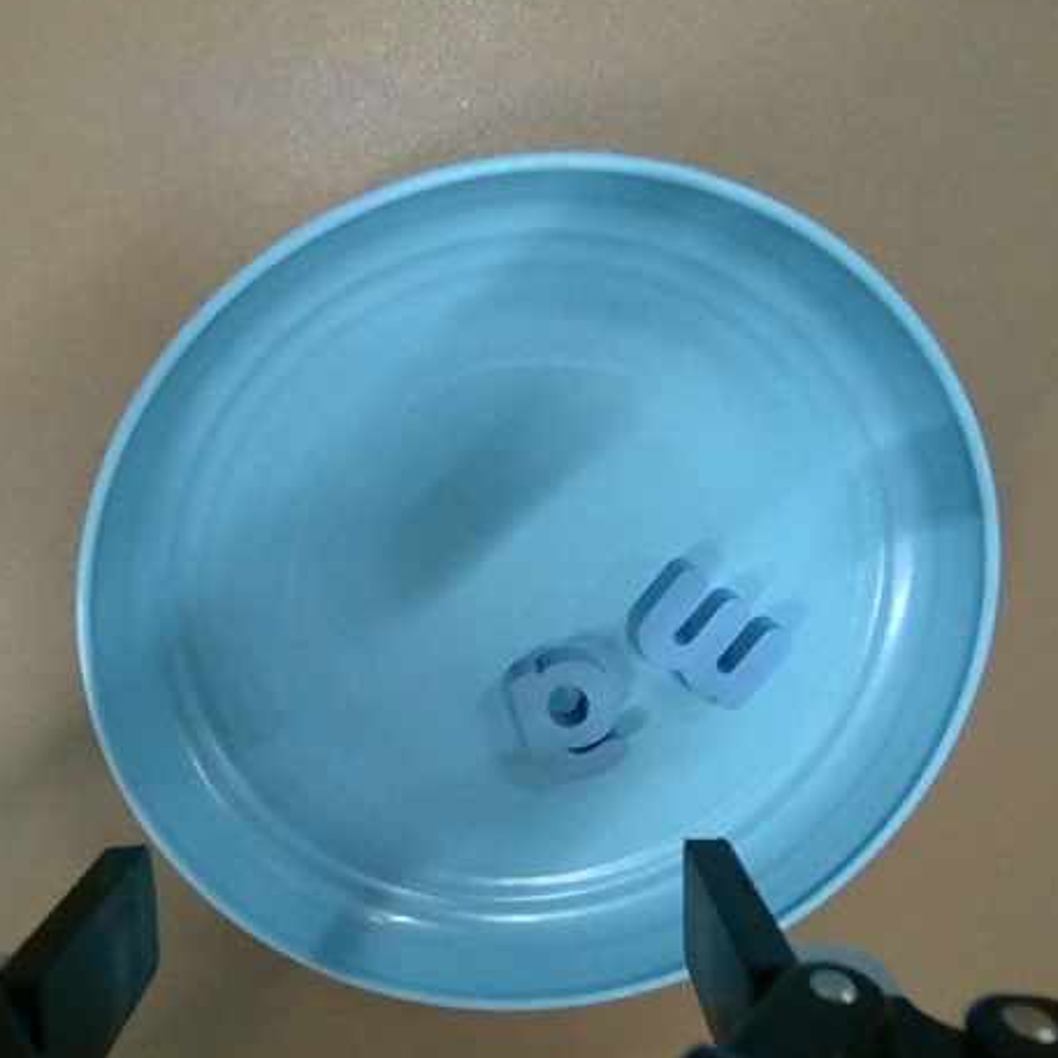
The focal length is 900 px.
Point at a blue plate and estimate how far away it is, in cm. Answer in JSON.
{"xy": [525, 390], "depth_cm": 19.7}
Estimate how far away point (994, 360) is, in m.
0.21
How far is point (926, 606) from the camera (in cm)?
20.7
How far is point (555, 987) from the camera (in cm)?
22.4
